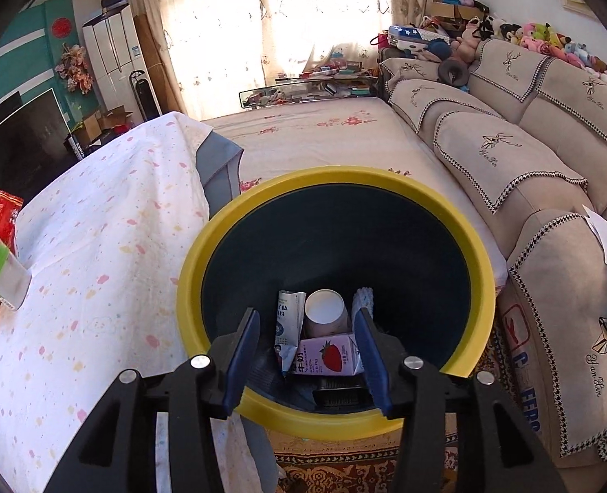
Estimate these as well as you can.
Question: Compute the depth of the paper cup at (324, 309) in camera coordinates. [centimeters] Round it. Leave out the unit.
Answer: 32

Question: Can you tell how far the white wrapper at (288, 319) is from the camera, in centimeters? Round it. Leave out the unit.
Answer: 30

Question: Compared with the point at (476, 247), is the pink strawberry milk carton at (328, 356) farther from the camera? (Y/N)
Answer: Y

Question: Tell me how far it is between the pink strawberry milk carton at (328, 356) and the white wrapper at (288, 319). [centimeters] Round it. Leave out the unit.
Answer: 7

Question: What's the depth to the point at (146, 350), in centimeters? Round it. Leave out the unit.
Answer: 12

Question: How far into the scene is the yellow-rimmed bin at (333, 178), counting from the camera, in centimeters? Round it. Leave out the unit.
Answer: 24

